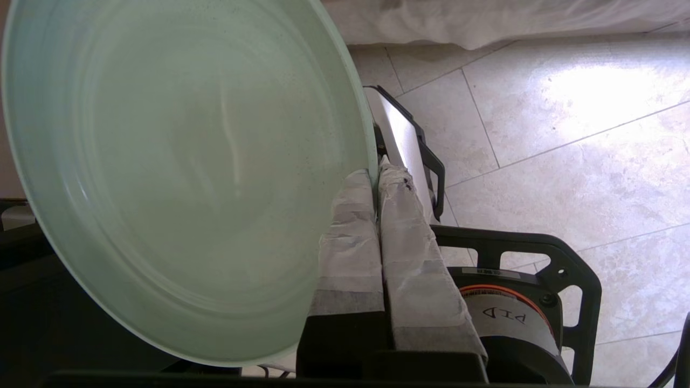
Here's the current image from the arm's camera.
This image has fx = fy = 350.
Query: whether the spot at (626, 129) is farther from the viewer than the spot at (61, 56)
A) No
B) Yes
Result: B)
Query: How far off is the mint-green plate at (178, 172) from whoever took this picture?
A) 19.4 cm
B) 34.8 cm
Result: A)
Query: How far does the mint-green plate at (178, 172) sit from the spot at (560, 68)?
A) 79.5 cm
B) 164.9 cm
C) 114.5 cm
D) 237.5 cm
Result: C)
